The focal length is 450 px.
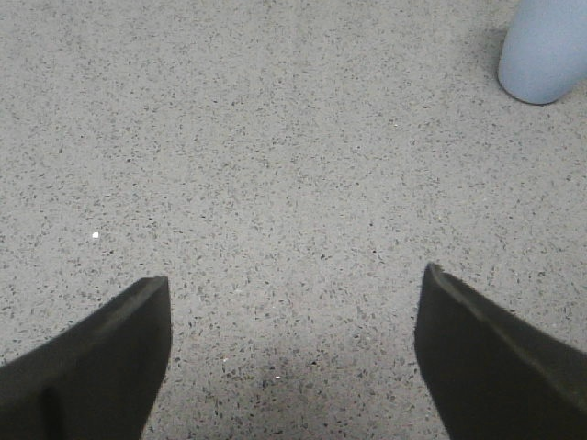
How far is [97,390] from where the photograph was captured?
8.2cm

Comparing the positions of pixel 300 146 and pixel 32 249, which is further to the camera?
pixel 300 146

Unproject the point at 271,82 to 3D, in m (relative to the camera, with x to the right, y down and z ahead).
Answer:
(-0.018, -0.110, 0.357)

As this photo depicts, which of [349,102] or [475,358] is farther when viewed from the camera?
[349,102]

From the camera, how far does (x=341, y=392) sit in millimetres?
249

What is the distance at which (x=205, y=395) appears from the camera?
0.805 feet

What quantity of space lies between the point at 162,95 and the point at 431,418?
283mm

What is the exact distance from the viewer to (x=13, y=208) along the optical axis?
0.960 feet

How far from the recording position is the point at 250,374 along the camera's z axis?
25.2 centimetres

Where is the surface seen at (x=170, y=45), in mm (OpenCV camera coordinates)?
(-102, -144, 371)

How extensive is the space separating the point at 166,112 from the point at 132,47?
0.08 meters

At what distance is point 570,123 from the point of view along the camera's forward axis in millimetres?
351

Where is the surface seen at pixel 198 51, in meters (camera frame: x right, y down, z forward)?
(-0.078, -0.138, 0.369)

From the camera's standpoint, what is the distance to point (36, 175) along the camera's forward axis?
305 mm

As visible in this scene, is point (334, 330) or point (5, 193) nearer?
point (334, 330)

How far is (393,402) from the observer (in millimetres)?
248

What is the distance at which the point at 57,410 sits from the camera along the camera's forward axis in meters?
0.07

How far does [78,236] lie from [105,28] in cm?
19.5

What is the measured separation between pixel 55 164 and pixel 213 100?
119 millimetres

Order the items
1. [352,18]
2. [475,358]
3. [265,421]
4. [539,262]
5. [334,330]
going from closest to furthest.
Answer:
[475,358], [265,421], [334,330], [539,262], [352,18]

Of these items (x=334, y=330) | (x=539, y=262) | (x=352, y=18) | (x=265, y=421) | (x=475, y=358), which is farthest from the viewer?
(x=352, y=18)

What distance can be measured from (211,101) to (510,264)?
239 millimetres

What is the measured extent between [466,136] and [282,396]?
0.23 m
